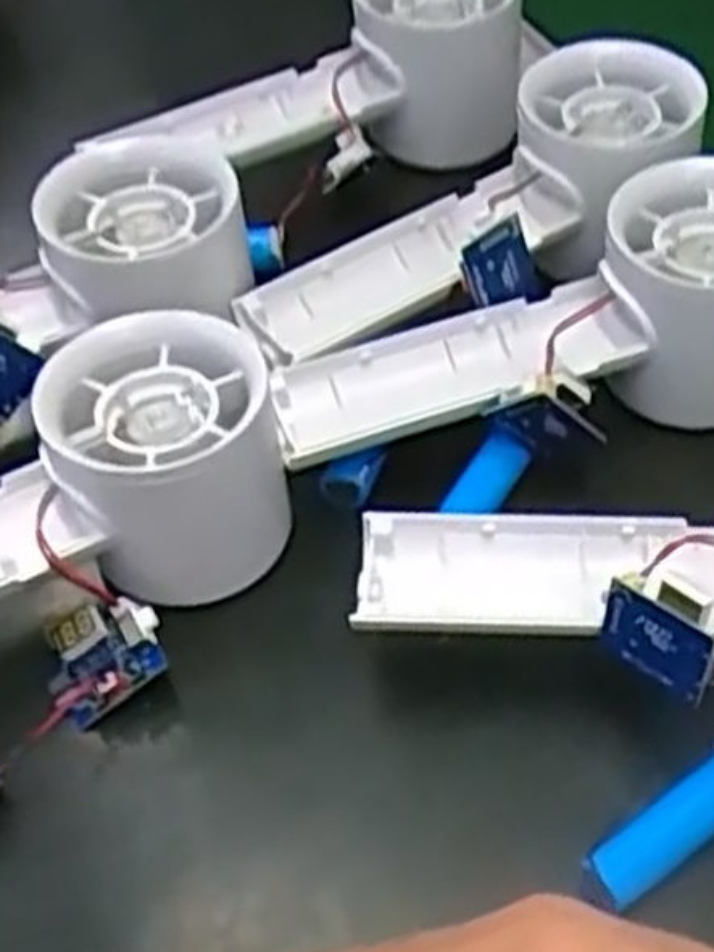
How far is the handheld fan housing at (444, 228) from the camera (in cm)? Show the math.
Opposite edges: (268, 361), (690, 65)
Physical size ≈ 15.8 cm
Size in the image = sqrt((690 - 268)^2 + (361 - 65)^2) = 515 px
Focal length ≈ 1270 px
Depth = focal length * physical size / size in the image = 1270 * 15.8 / 515 = 39.0 cm
